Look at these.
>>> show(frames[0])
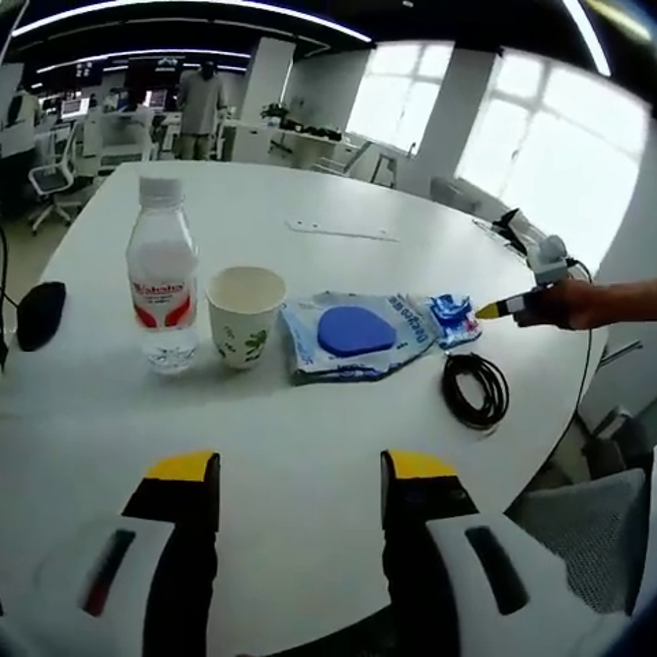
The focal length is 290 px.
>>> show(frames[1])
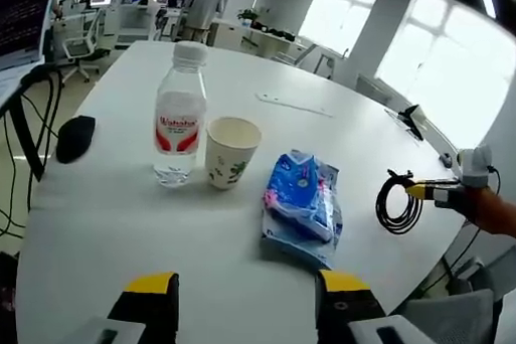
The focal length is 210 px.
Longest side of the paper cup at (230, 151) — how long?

0.095 m.

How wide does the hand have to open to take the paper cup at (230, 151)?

0.057 m.

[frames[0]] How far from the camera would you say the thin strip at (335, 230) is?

0.601 m.

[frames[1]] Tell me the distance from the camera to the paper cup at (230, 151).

0.237 m.

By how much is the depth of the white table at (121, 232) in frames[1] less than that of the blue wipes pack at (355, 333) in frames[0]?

0.138 m.

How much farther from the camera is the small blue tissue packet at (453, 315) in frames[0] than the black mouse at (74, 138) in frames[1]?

0.183 m.

